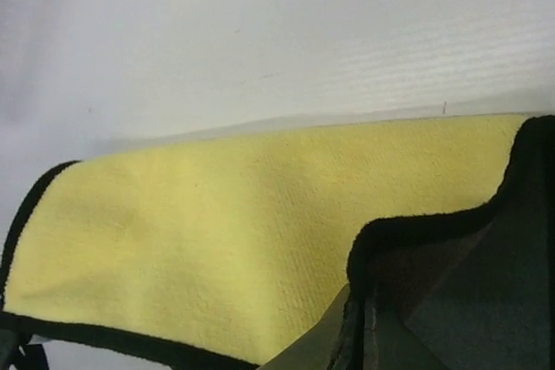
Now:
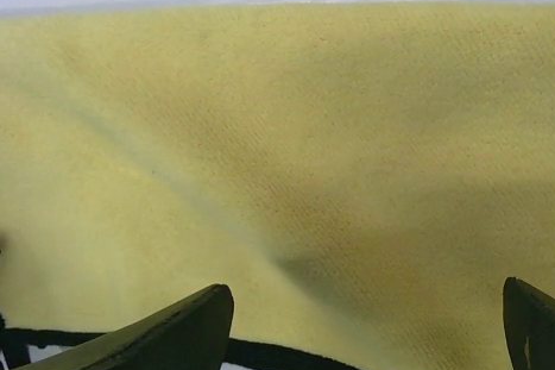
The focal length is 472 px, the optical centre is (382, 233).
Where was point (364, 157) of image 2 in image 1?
hidden
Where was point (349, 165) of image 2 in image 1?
hidden
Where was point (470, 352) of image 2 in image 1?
out of view
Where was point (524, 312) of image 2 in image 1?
on the gripper
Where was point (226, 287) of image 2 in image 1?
on the gripper
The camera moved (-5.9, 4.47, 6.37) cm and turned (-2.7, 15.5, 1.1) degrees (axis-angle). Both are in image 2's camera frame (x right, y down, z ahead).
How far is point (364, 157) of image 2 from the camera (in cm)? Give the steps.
Same point in image 1: hidden, so can't triangulate
Depth ≈ 16.9 cm
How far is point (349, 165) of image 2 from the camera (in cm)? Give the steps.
Same point in image 1: hidden, so can't triangulate
Depth ≈ 17.1 cm
